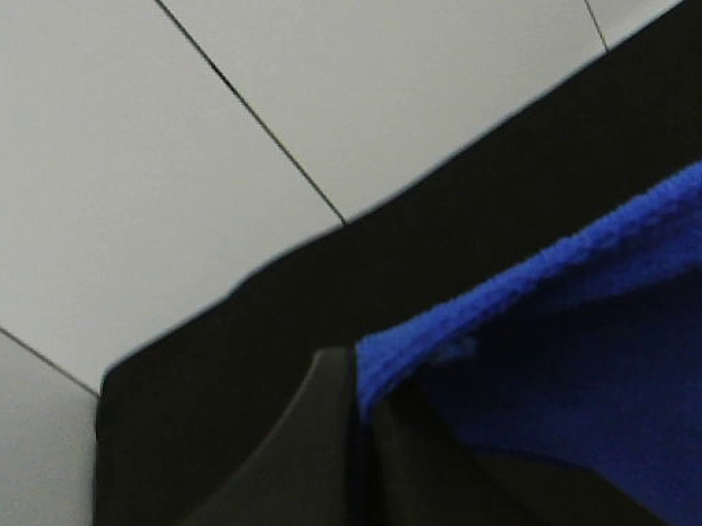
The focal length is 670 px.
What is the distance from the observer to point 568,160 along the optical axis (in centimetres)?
76.5

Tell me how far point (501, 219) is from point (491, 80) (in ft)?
0.709

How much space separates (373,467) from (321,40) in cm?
74.1

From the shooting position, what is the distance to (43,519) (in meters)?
0.712

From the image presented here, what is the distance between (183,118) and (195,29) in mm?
104

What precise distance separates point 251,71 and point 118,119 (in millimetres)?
160

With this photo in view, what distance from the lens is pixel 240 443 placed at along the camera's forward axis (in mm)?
700

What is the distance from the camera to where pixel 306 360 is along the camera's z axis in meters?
0.746

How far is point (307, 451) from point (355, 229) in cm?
81.4

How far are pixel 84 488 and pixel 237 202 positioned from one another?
37.1 centimetres

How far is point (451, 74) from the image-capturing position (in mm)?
845

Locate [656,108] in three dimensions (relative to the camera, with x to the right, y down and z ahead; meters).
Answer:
(0.337, -0.171, 0.741)

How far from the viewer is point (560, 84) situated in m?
0.873

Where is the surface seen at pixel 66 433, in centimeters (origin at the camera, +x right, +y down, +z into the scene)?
(-33.3, 19.9, 81.9)

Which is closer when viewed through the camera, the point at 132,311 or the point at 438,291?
the point at 438,291

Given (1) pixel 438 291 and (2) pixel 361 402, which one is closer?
(2) pixel 361 402

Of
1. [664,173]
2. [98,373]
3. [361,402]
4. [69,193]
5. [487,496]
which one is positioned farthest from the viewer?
[98,373]

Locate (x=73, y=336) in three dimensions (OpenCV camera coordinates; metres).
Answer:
(-0.354, 0.093, 0.882)

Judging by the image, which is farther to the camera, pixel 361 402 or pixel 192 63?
pixel 192 63

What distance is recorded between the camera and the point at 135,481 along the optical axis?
2.447 ft

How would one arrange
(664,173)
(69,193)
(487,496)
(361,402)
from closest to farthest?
(487,496) < (361,402) < (664,173) < (69,193)

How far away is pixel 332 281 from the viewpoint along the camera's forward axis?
2.734 ft

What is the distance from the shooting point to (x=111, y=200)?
0.809 m
